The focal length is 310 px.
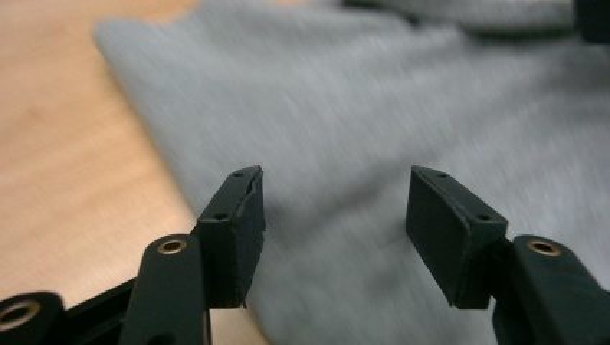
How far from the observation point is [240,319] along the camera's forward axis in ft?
0.308

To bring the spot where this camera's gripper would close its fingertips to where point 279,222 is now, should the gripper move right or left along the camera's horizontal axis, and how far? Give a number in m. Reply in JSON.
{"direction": "left", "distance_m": 0.018}

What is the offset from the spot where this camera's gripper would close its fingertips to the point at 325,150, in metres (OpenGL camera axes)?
(-0.001, 0.016, -0.009)

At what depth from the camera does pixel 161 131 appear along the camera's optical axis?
0.431ft

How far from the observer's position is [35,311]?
0.052m

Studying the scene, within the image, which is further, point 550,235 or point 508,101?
point 508,101

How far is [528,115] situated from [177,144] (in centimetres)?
15.7

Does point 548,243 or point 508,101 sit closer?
point 548,243

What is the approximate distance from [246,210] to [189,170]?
0.165 ft

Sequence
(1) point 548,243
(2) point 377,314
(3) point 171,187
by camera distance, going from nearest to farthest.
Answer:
(1) point 548,243
(2) point 377,314
(3) point 171,187

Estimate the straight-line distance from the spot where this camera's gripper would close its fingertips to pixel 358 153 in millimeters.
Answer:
21

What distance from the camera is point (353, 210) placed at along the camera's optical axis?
0.339 ft

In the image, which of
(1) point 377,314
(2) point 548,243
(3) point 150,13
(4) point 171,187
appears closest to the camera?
(2) point 548,243

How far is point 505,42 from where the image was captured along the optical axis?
175 millimetres

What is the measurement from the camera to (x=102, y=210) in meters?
0.124

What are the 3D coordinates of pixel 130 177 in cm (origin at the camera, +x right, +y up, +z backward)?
(-7.4, -0.2, -13.2)

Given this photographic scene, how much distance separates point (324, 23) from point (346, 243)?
12.9cm

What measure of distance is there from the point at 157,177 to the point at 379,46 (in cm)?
13.1

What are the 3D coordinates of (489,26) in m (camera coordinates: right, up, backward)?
(0.103, 0.081, -0.172)

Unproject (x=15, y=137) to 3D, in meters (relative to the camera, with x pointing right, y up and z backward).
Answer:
(-0.132, 0.016, -0.141)

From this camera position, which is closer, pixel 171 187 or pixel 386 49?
pixel 171 187

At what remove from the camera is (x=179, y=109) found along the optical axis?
0.455ft

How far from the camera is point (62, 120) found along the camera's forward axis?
0.148 metres

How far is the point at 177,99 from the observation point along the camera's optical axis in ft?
0.469

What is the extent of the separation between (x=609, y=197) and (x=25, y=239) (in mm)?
217

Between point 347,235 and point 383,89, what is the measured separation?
8.5cm

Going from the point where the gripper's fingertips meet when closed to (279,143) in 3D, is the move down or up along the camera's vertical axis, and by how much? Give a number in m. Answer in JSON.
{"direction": "up", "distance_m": 0.020}
